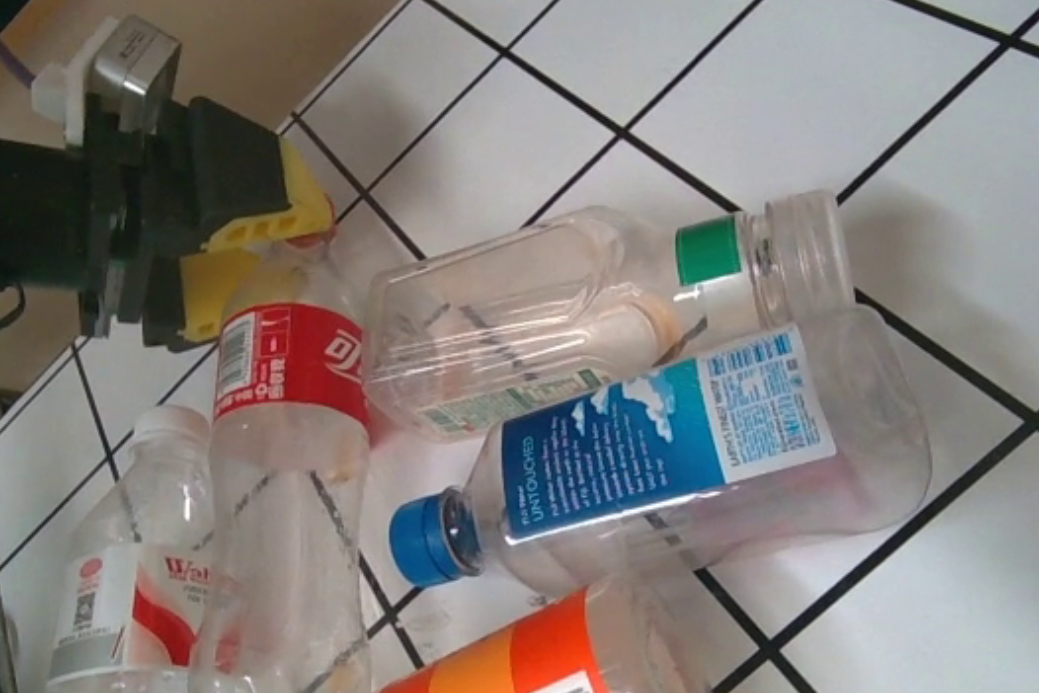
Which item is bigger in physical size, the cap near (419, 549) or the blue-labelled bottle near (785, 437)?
the blue-labelled bottle
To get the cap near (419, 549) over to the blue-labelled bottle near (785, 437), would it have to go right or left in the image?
right
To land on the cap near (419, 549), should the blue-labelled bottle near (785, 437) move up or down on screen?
down
